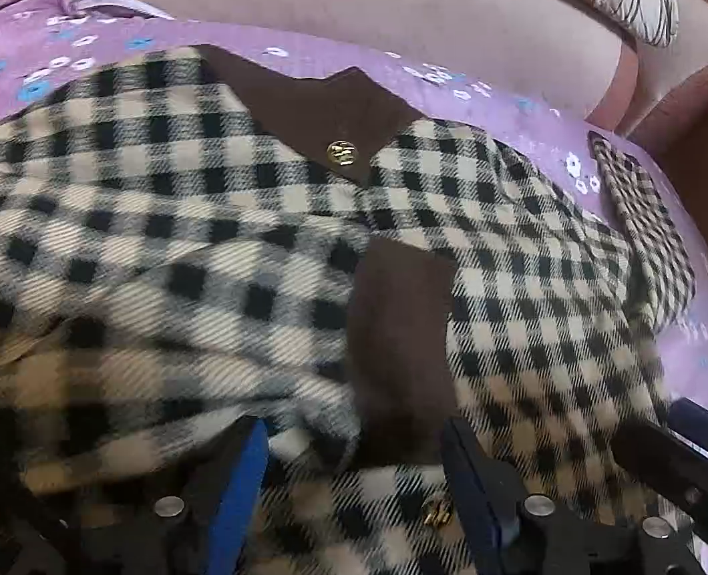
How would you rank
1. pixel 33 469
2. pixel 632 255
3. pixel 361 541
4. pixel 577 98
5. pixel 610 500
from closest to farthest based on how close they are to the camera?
pixel 33 469
pixel 361 541
pixel 610 500
pixel 632 255
pixel 577 98

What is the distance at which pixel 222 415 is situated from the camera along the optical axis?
0.121 metres

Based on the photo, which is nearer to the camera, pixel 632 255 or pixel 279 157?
pixel 279 157

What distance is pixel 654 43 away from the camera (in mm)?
432

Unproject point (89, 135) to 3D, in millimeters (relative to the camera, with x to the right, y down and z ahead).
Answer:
(-125, -75, 157)

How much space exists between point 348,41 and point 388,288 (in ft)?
1.189

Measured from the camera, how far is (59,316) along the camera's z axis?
12.2 cm

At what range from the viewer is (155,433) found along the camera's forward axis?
0.364 ft

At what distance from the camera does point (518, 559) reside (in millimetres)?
57

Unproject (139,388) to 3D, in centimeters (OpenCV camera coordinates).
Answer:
(-6.9, 3.1, 11.6)

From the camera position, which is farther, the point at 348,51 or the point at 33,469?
the point at 348,51

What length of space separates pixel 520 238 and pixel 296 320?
0.544 ft

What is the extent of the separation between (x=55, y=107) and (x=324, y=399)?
0.616 ft

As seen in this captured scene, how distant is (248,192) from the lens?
0.657 ft

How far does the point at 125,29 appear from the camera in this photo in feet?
0.919

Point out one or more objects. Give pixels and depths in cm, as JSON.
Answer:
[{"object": "brown cuff", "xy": [399, 342], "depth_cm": 15.1}]

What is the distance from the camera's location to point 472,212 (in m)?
0.250

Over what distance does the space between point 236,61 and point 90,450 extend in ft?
0.679
